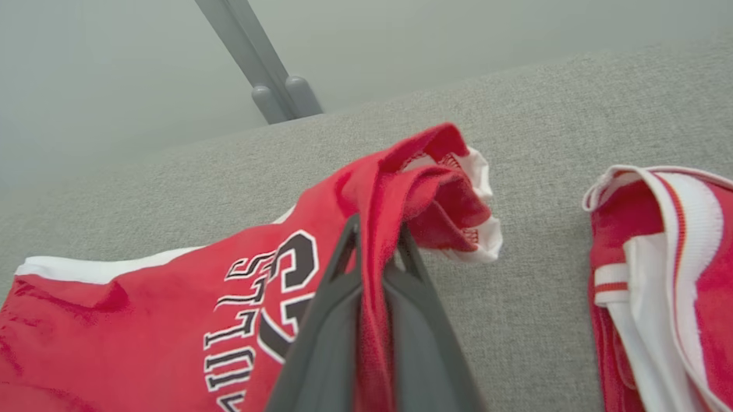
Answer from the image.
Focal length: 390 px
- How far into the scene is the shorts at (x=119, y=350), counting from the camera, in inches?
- approx. 7.2 inches
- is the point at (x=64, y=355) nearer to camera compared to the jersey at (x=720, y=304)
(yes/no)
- no
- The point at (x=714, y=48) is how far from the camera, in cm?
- approx. 25.0 centimetres
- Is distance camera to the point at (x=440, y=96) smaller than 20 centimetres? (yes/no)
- no
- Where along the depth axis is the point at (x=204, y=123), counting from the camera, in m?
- approx. 0.738 metres
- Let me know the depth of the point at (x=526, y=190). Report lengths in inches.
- approx. 8.4 inches
